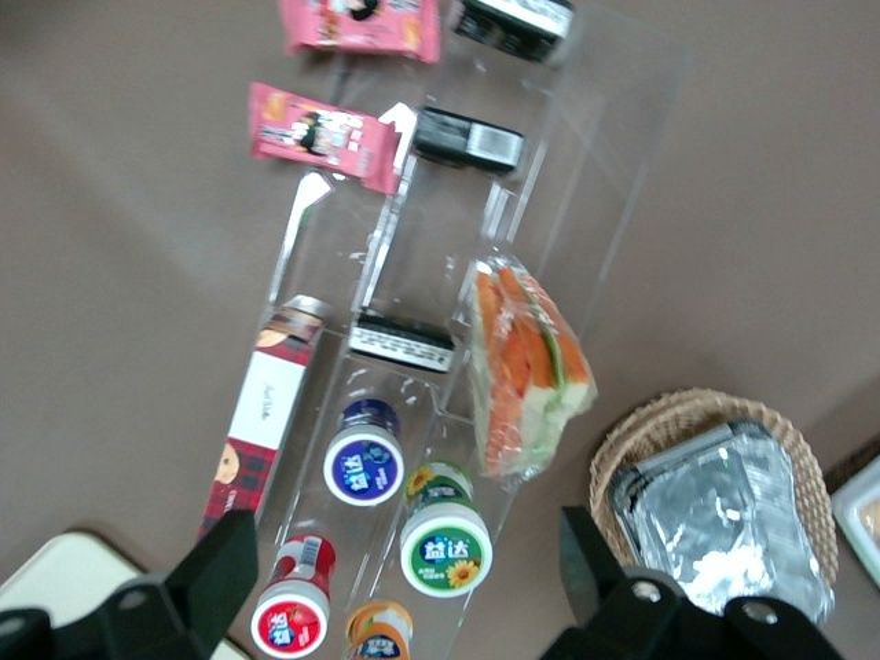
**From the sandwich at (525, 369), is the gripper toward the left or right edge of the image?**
left

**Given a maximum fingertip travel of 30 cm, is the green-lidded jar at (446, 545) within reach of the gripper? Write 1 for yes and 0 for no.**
1

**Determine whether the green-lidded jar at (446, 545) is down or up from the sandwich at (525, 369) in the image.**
down

